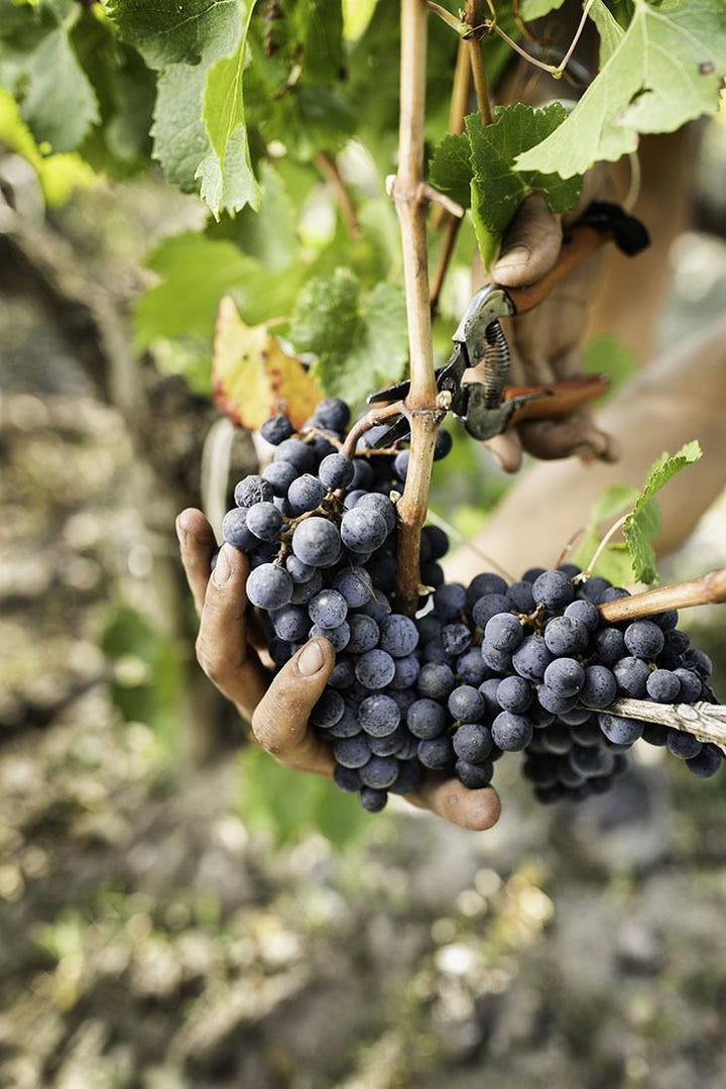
Of the pruning shears and the yellow autumn leaf at column 257, row 373, the one in front from the camera's view is the pruning shears.
Out of point column 0, row 32 and the green grape leaf at column 504, row 173, the one further from the camera is point column 0, row 32.
As the crow flies, the pruning shears at column 494, row 347 to point column 0, row 32 is 31.6 centimetres.
Between point column 496, row 710 and point column 587, row 473, the greater distance from the camera belongs to point column 587, row 473.
Along the camera's viewing axis, point column 329, row 544 is 46.1 centimetres out.
The actual distance between the yellow autumn leaf at column 257, row 373 and the green grape leaf at column 504, row 173 is close to 18.3 centimetres.
The segment joining point column 329, row 544 and point column 496, row 710 has a length of 11.0 centimetres.
